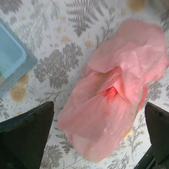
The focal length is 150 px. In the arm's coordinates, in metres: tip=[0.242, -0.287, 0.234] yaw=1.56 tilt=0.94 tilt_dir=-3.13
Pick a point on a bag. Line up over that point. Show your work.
Bag: at (108, 116)
Spot straight below the gripper: (99, 102)
Error right in the picture ≈ 0.013 m
Error up in the picture ≈ -0.021 m
Picture right, in the arm's axes = (cos(yaw), sin(yaw)) = (cos(1.56), sin(1.56)) = (0.011, 1.000)
Picture up, in the arm's axes = (-sin(yaw), cos(yaw)) = (-1.000, 0.011)
Move = error right × picture right + error up × picture up = 0.013 × (0.011, 1.000) + (-0.021) × (-1.000, 0.011) = (0.021, 0.013) m
Target = tip + move = (0.242, -0.287) + (0.021, 0.013) = (0.263, -0.274) m
Distance to move = √(0.021² + 0.013²) = 0.025 m
Lined up before moving (within 0.02 m)? 0.025 ≥ 0.02, so no
